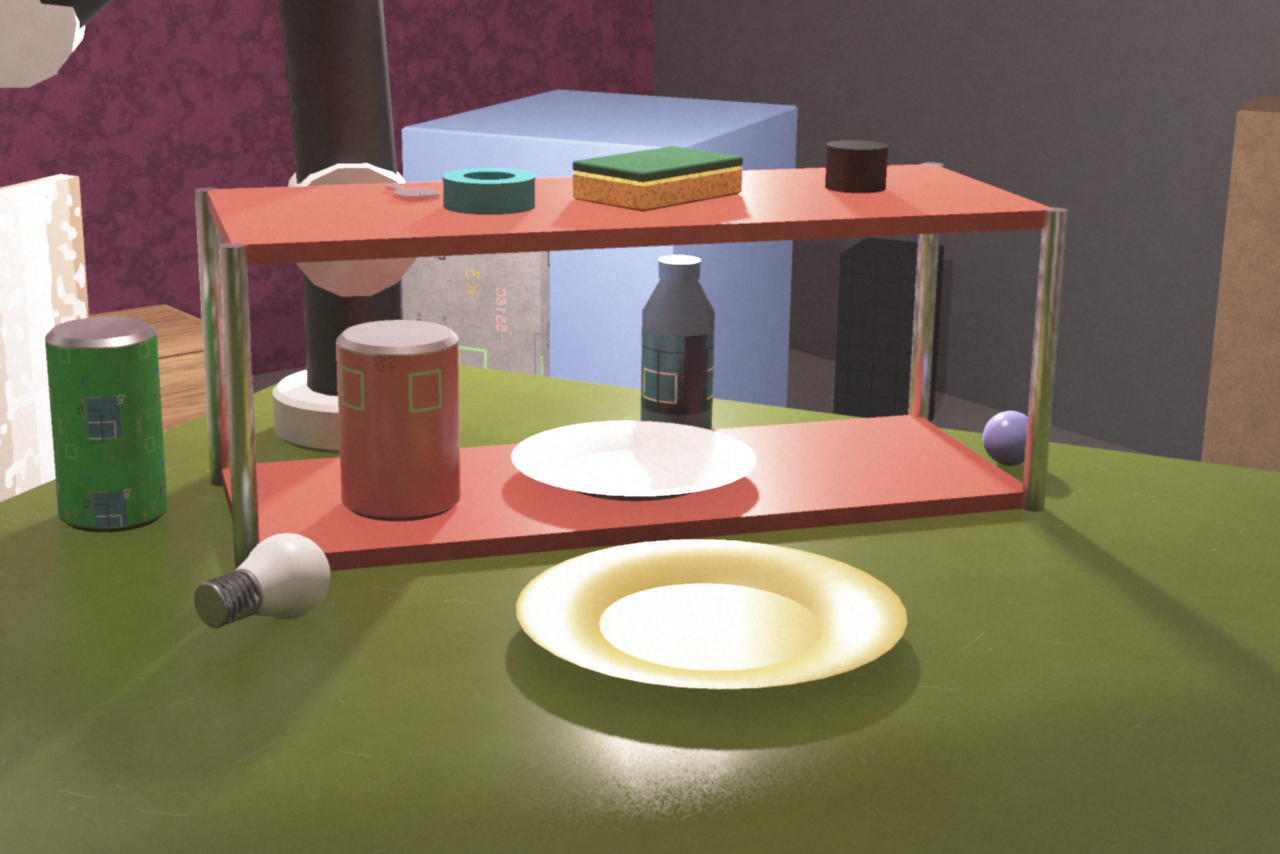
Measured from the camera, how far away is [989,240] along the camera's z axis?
472.4 cm

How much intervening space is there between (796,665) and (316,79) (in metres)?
0.554

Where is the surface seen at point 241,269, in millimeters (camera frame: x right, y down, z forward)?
(-218, -86, 1057)

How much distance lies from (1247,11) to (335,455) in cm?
322.9

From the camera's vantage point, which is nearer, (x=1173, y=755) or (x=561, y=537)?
(x=1173, y=755)

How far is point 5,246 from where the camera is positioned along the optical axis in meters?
1.619

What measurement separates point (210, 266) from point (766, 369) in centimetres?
216.6

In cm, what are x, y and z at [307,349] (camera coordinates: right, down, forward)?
(-23.5, -5.5, 136.6)

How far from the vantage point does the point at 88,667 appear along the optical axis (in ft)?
3.257

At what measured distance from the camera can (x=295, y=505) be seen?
3.946ft

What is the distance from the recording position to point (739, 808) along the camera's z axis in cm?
85.7

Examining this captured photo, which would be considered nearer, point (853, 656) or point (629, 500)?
point (853, 656)

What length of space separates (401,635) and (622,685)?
0.439 feet

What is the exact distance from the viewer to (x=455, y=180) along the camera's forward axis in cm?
115.6

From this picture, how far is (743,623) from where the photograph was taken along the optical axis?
105.0cm

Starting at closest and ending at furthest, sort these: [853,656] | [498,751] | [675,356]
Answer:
[498,751], [853,656], [675,356]

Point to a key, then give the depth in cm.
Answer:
[413,193], 119.9 cm

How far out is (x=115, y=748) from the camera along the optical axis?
0.905 m
